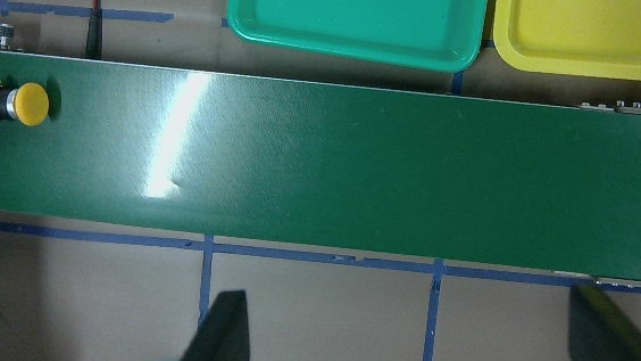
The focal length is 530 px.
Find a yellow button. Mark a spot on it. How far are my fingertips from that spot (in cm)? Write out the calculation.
Where the fingertips would meet: pixel (404, 298), depth ≈ 16.0 cm
Yellow button: pixel (31, 97), depth ≈ 47.1 cm
Forward = object depth - fingertip depth = 47.1 - 16.0 = 31.1 cm
Right of the fingertips ≈ -31.1 cm
Down from the fingertips ≈ -6.7 cm
Distance = sqrt(forward^2 + right^2 + down^2) = sqrt(31.1^2 + (-31.1)^2 + (-6.7)^2) = 44.5 cm
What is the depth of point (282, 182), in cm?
48.5
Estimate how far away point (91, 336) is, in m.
0.57
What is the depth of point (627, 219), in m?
0.47
